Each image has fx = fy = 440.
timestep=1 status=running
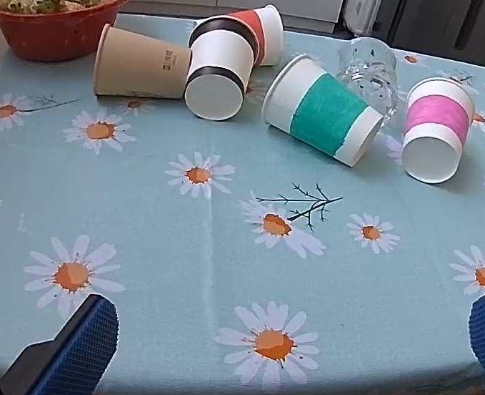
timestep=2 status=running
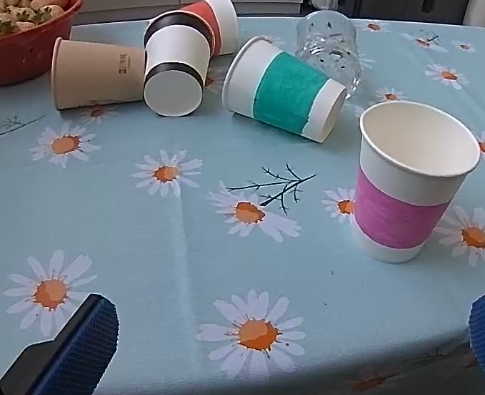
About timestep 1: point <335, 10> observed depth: 1.69 metres
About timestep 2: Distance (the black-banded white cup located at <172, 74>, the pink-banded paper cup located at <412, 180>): 0.23 metres
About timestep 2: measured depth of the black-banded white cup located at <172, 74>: 0.37 metres
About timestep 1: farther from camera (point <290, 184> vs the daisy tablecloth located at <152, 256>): point <290, 184>
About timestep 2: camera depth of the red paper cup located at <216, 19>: 0.45 metres
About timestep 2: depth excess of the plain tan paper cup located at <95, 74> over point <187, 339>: 0.13 metres
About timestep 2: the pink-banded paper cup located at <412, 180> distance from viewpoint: 0.23 metres
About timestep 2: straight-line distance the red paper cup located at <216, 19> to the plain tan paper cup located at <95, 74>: 0.15 metres
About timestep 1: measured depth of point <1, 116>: 0.38 metres
